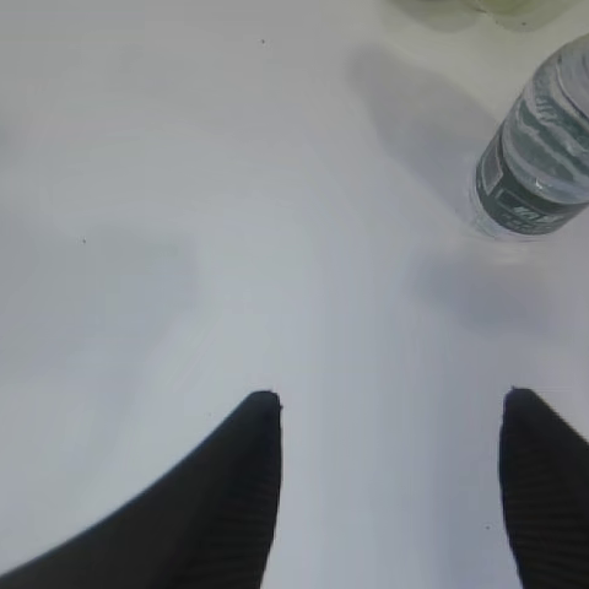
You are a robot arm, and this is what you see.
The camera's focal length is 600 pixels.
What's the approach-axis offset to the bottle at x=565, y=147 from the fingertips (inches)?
5.6 inches
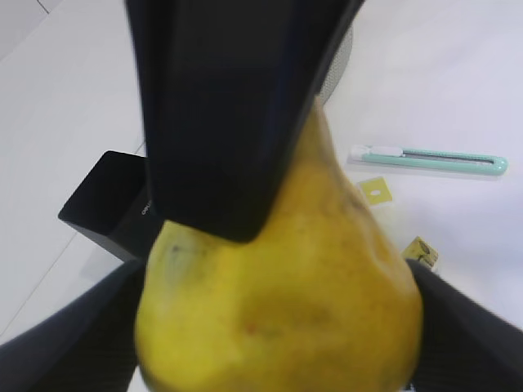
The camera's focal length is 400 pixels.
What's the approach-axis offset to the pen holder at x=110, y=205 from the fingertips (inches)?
7.8 inches
